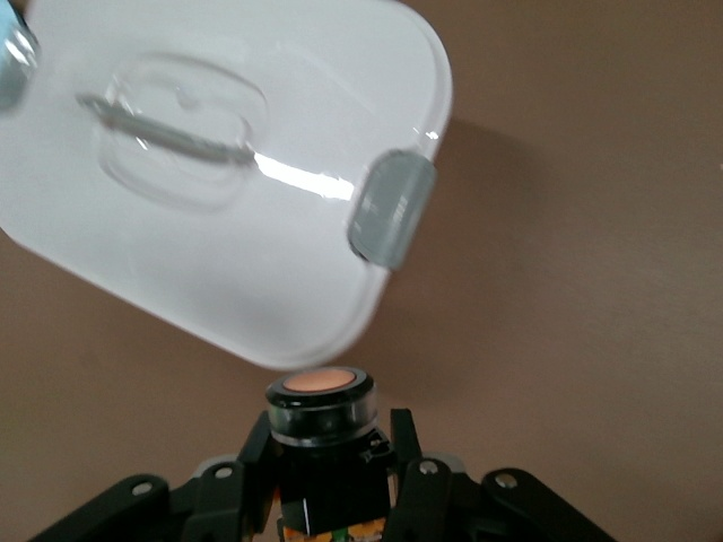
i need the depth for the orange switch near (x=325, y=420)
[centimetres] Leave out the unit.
12.7
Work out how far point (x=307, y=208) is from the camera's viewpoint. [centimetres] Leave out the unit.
26.4
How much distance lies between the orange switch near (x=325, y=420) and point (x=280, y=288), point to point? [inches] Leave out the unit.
5.8
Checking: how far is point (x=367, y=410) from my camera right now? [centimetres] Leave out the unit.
13.4
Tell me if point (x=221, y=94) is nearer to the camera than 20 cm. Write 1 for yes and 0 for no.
0
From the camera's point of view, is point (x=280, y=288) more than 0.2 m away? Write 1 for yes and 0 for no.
1
